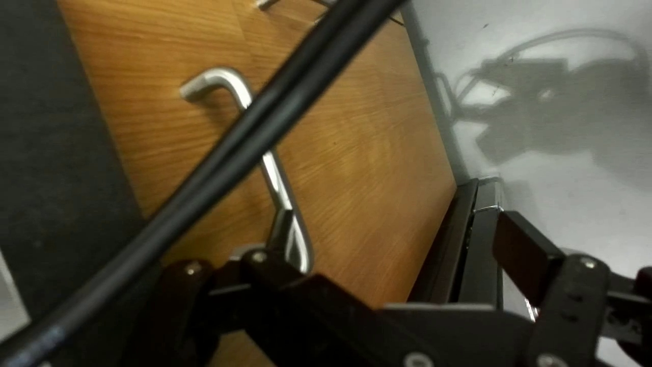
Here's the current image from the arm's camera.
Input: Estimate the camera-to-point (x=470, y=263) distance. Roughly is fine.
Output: Approximately 44cm
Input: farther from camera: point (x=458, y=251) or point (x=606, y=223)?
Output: Point (x=606, y=223)
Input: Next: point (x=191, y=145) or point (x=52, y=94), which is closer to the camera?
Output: Point (x=52, y=94)
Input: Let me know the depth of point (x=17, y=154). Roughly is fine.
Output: Approximately 9cm
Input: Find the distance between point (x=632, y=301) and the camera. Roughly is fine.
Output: Approximately 11cm
